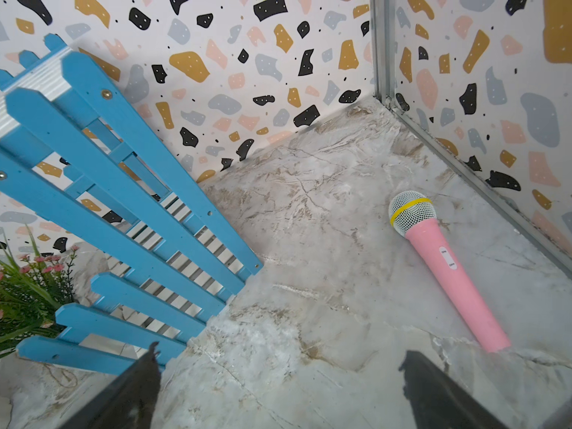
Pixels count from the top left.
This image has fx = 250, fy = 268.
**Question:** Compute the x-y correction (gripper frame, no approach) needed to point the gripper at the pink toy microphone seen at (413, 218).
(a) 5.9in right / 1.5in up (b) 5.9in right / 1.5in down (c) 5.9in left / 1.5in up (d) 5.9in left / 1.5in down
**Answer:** (b) 5.9in right / 1.5in down

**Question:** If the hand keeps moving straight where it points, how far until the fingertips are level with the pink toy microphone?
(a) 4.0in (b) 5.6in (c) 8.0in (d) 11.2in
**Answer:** (c) 8.0in

